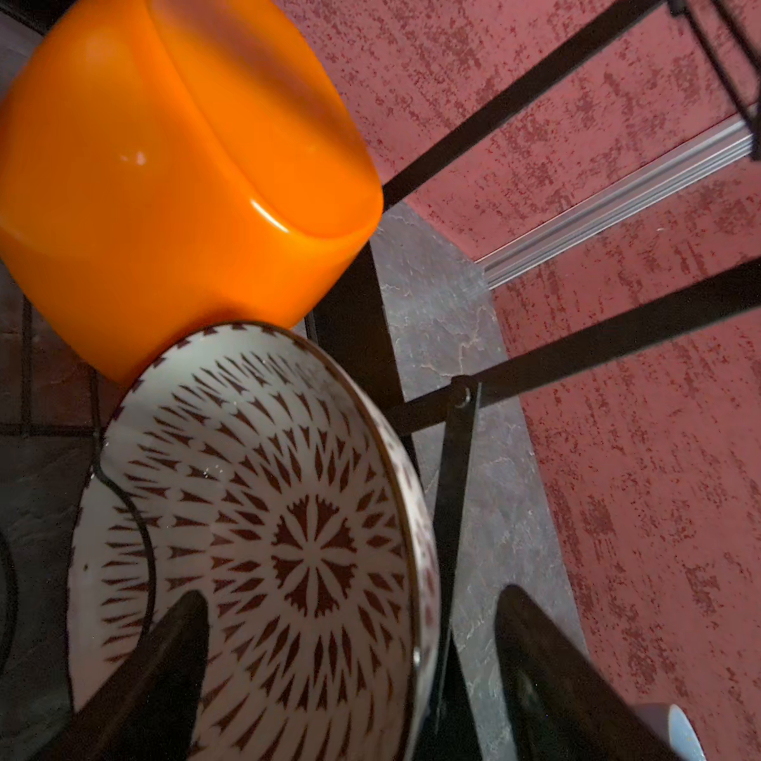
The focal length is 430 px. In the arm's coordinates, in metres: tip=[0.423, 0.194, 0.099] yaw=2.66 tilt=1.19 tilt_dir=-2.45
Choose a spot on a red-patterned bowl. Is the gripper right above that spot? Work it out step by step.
Red-patterned bowl: pixel (273, 547)
Where the gripper would land: (164, 630)
Gap right in the picture ≈ 0.014 m
Gap up in the picture ≈ 0.021 m
Picture right, in the arm's axes = (cos(yaw), sin(yaw)) = (cos(2.66), sin(2.66)) = (-0.886, 0.463)
Picture up, in the arm's axes = (-sin(yaw), cos(yaw)) = (-0.463, -0.886)
Move = gap right × picture right + gap up × picture up = 0.014 × (-0.886, 0.463) + 0.021 × (-0.463, -0.886) = (-0.022, -0.012) m
Target = tip + move = (0.423, 0.194) + (-0.022, -0.012) = (0.401, 0.182) m
Length of the move = √((-0.022)² + (-0.012)²) = 0.025 m
Lined up (within 0.02 m)? 0.025 ≥ 0.02, so no
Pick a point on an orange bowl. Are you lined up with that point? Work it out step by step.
Orange bowl: pixel (169, 184)
Where the gripper would land: (164, 630)
Gap right in the picture ≈ -0.059 m
Gap up in the picture ≈ 0.080 m
Picture right, in the arm's axes = (cos(yaw), sin(yaw)) = (cos(2.66), sin(2.66)) = (-0.886, 0.463)
Picture up, in the arm's axes = (-sin(yaw), cos(yaw)) = (-0.463, -0.886)
Move = gap right × picture right + gap up × picture up = -0.059 × (-0.886, 0.463) + 0.080 × (-0.463, -0.886) = (0.015, -0.098) m
Target = tip + move = (0.423, 0.194) + (0.015, -0.098) = (0.438, 0.096) m
Length of the move = √(0.015² + (-0.098)²) = 0.099 m
Lined up (within 0.02 m)? 0.099 ≥ 0.02, so no
